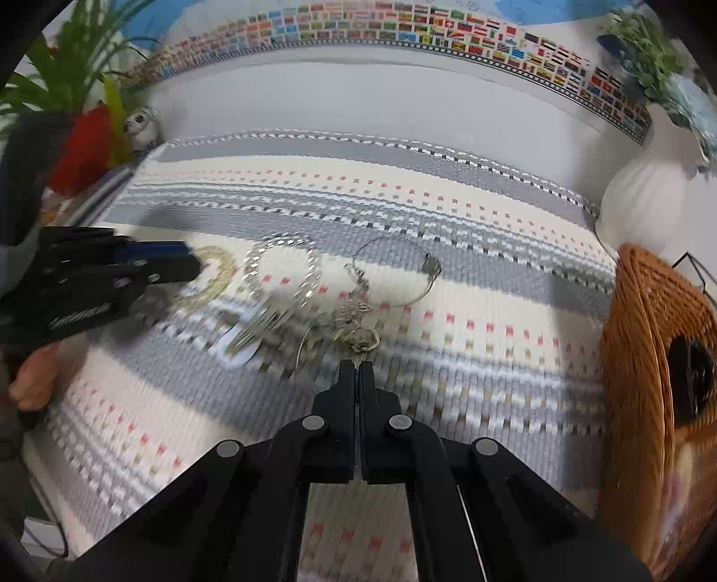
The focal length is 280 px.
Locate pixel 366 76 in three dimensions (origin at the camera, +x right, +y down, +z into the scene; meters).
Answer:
(0.010, -0.249, 0.236)

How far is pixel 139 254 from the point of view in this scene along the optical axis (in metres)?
0.133

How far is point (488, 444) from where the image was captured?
0.065 metres

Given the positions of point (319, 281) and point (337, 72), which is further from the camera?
point (337, 72)

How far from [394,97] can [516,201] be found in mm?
175

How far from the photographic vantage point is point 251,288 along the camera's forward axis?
0.167 m

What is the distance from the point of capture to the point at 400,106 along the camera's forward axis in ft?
0.836

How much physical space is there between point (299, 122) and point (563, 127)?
32.5 cm

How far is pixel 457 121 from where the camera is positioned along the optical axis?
0.814 feet

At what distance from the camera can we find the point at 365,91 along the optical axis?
0.823ft

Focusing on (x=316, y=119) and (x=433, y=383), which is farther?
(x=316, y=119)

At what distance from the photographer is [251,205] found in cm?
22.0

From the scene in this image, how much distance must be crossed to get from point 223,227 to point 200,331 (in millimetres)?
98

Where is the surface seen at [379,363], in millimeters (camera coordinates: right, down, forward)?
(11, 34, 139)

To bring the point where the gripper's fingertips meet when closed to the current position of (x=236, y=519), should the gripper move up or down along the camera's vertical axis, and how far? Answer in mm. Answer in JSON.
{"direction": "down", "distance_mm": 19}

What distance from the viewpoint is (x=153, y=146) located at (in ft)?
1.135

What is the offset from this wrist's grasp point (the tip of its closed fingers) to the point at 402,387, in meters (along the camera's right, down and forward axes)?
(0.021, 0.008, 0.002)

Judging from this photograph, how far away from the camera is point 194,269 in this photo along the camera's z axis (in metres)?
0.166

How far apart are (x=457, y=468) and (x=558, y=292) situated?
0.564 ft

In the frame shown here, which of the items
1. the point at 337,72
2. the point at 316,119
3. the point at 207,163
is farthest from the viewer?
the point at 316,119

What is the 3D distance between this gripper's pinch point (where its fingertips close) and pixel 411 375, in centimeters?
2.7

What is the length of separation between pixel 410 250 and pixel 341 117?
0.218m

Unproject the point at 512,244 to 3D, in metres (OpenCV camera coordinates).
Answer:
(0.125, -0.043, 0.195)

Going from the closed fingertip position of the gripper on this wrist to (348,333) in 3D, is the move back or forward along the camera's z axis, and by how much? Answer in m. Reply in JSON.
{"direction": "forward", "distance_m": 0.020}

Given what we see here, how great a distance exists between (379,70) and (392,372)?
0.303 meters

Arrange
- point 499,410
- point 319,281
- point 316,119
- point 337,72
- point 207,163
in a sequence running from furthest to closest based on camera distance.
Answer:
point 316,119 → point 207,163 → point 337,72 → point 319,281 → point 499,410

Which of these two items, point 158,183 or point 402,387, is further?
point 158,183
